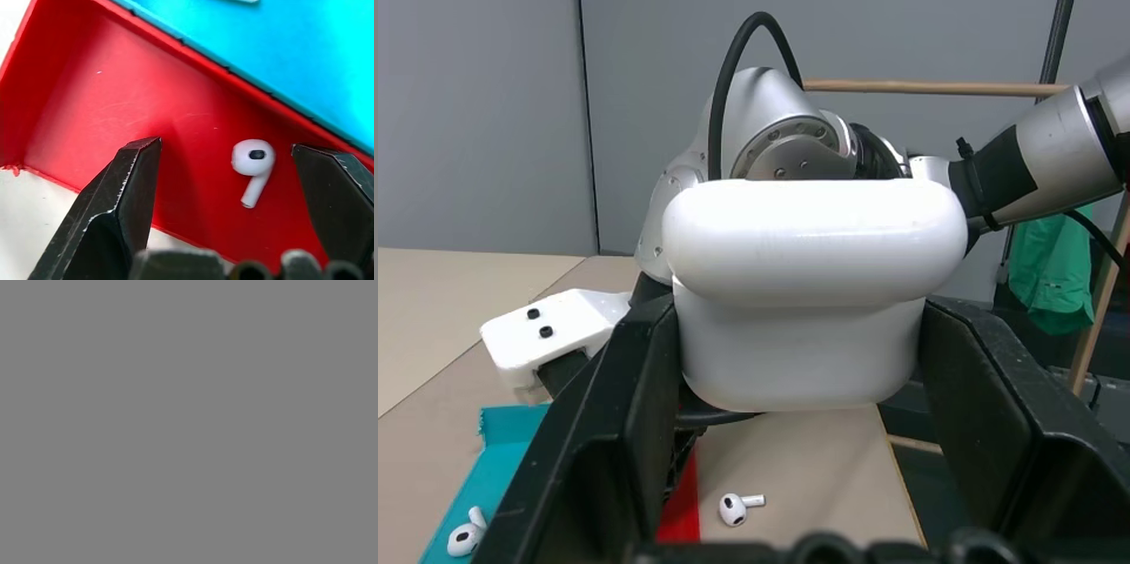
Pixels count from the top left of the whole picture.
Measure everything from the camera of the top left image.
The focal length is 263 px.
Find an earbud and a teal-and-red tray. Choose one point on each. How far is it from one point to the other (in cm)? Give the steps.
Earbud: at (253, 168), depth ≈ 10.5 cm
Teal-and-red tray: at (98, 92), depth ≈ 10.4 cm
Offset in the image plane ≈ 6.9 cm
Depth offset = 10.5 − 10.4 = 0.1 cm
Straight-line distance = √(offset in the image plane² + depth offset²) = √(6.9² + 0.1²) = 6.9 cm
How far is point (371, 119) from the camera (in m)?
0.126
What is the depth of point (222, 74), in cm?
9.0
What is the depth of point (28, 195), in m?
0.105
